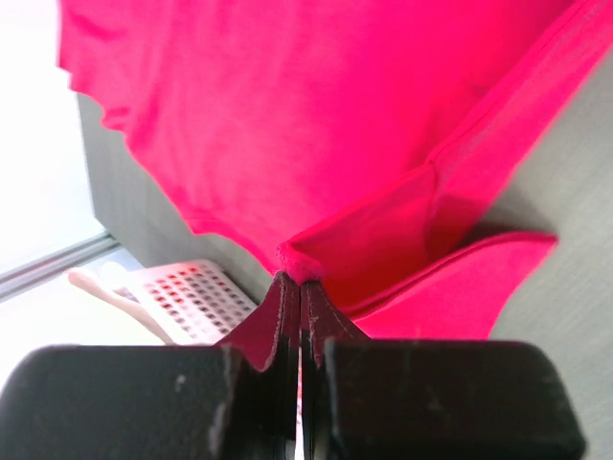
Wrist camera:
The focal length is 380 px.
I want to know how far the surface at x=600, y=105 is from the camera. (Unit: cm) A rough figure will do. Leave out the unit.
17

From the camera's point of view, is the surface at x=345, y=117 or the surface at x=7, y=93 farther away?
surface at x=7, y=93

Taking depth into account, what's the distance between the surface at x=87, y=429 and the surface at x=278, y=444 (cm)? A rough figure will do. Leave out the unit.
5

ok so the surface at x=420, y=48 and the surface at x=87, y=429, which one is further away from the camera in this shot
surface at x=420, y=48

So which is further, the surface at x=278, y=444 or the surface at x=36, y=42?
surface at x=36, y=42

